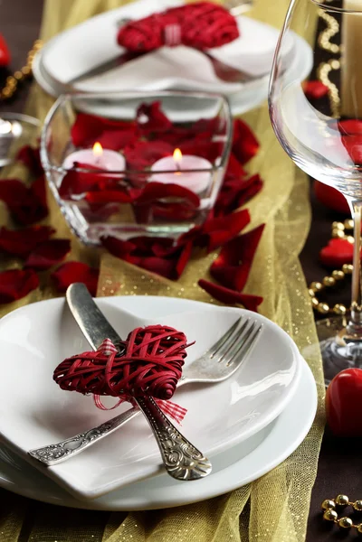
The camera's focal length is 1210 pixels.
How broad is the small glass dish at x=137, y=160 (millimetres)? Leave out the unit.
155

How long does the floating candle at x=97, y=158 measure from end to end (millimetres)? Leave out the unit.
50

If you stretched a string from the small glass dish at x=137, y=160 straight to the floating candle at x=97, y=158, how long would it be (millimetres)? Leave out the unit.
34

depth check: the silver fork at x=194, y=372 vs the floating candle at x=97, y=158, which is farther
floating candle

